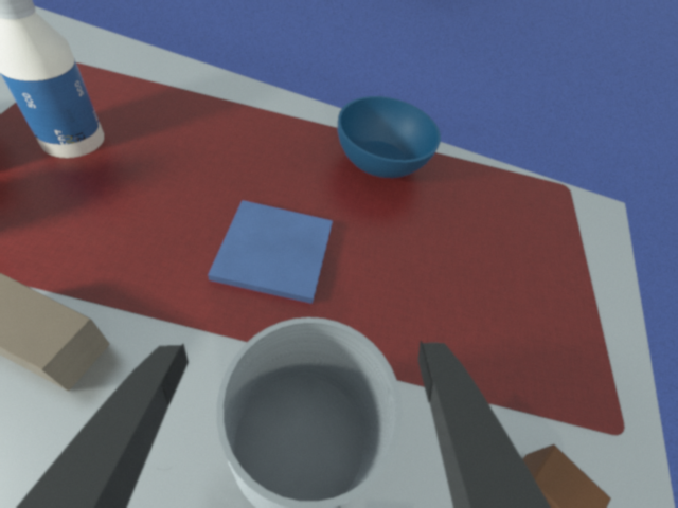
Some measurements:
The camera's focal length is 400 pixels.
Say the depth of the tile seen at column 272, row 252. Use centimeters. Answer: The tile seen at column 272, row 252 sits about 33.9 centimeters away.
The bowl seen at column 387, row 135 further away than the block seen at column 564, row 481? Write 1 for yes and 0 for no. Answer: 1
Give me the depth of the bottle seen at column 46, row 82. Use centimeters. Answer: Maybe 32.3 centimeters.
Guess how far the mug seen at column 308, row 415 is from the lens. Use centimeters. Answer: The camera is 27.0 centimeters from the mug seen at column 308, row 415.
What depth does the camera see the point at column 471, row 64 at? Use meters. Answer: It's roughly 1.934 meters from the lens.
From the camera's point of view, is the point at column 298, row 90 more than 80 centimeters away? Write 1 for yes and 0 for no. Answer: 1
